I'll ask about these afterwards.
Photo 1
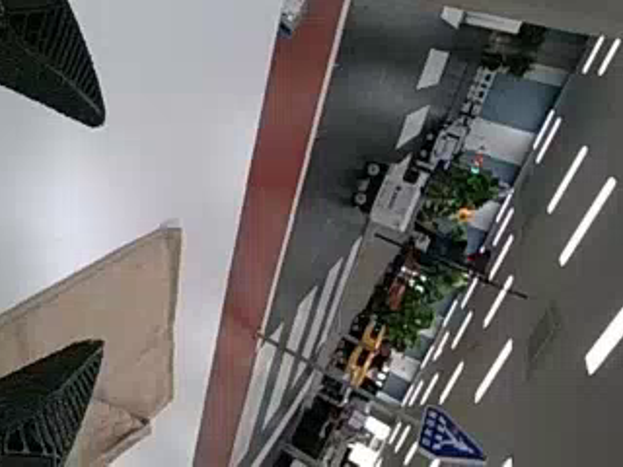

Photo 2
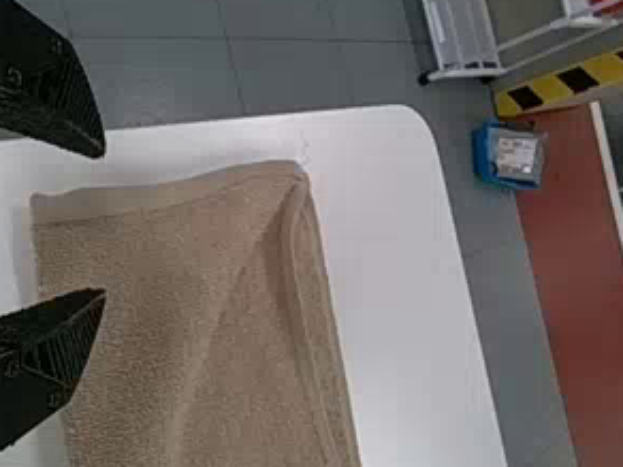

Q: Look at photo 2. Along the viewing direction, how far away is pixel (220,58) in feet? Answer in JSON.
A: {"estimate_ft": 4.0}
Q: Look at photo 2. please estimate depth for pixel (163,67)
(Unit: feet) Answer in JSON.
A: {"estimate_ft": 3.7}
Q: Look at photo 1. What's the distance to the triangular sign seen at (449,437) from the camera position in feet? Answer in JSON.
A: {"estimate_ft": 10.3}
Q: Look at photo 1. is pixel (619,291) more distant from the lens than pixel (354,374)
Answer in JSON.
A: {"estimate": false}
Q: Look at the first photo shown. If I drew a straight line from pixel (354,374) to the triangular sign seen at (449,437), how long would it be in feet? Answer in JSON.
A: {"estimate_ft": 17.2}
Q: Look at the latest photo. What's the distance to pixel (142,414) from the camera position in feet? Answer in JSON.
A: {"estimate_ft": 0.8}
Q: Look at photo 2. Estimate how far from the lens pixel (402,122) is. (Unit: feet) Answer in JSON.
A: {"estimate_ft": 1.2}
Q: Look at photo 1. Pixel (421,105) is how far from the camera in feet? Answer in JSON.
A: {"estimate_ft": 23.1}
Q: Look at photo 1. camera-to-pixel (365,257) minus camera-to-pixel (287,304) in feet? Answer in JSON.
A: {"estimate_ft": 10.6}
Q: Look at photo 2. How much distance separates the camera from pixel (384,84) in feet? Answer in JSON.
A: {"estimate_ft": 5.1}
